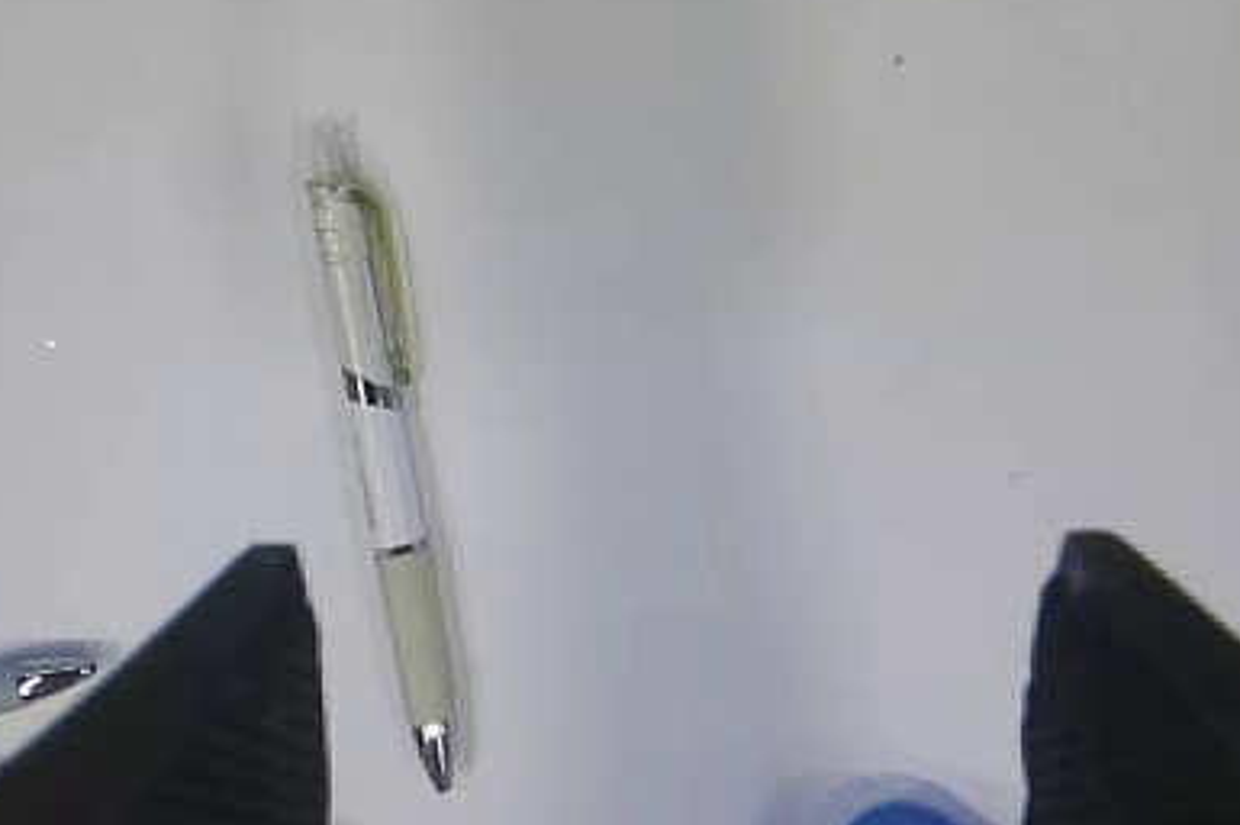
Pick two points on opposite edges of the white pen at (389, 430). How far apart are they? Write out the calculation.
True span ≈ 14.9 cm
Edges: (335, 129), (453, 785)
Span in pixels = √((453 - 335)² + (785 - 129)²) = 667 px
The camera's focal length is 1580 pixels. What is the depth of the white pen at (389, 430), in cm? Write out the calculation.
Distance = focal length · true span / span in pixels = 1580 · 14.9 / 667 = 35.3 cm
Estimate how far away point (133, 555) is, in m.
0.368
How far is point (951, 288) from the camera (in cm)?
34.0
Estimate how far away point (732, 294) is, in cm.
34.7
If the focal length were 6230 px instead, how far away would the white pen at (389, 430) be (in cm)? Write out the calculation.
Distance = focal length · true span / span in pixels = 6230 · 14.9 / 667 = 139.2 cm
